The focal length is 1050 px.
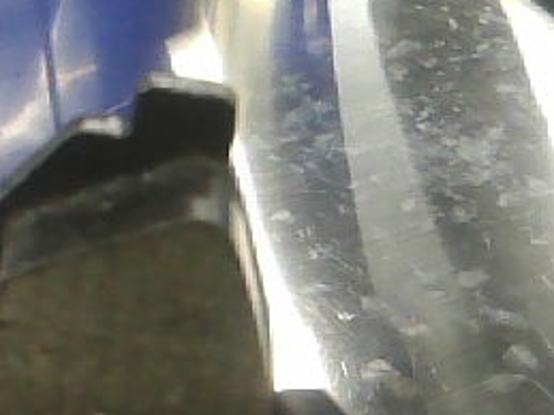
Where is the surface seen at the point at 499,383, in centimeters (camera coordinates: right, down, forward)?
(8.9, 7.1, 44.6)

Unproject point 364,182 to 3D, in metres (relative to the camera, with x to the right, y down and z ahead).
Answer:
(0.043, -0.012, 0.531)

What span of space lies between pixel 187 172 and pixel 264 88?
0.477 meters

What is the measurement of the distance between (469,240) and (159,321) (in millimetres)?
422

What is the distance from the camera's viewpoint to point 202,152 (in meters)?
0.107

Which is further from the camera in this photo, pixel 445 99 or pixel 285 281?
pixel 445 99

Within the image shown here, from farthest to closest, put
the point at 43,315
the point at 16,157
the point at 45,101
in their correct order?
1. the point at 45,101
2. the point at 16,157
3. the point at 43,315

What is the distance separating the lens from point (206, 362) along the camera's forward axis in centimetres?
10.5

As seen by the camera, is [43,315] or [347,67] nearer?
[43,315]

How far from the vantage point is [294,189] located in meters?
0.514

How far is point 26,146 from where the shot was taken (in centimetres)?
49.2

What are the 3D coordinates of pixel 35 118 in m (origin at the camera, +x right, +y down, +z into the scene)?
(-0.120, -0.044, 0.512)

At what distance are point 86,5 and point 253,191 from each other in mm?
183

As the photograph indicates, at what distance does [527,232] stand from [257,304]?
17.32 inches

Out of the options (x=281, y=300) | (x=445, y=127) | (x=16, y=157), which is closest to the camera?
(x=281, y=300)

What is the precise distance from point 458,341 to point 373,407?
5.8cm

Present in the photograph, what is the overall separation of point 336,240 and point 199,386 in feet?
1.269

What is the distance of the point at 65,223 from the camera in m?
0.103

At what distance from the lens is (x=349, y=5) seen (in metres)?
0.672

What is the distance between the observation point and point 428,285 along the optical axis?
0.483 meters

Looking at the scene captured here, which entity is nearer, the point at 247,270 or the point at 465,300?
the point at 247,270

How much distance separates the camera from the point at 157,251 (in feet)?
0.327

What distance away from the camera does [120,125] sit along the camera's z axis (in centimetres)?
10.8
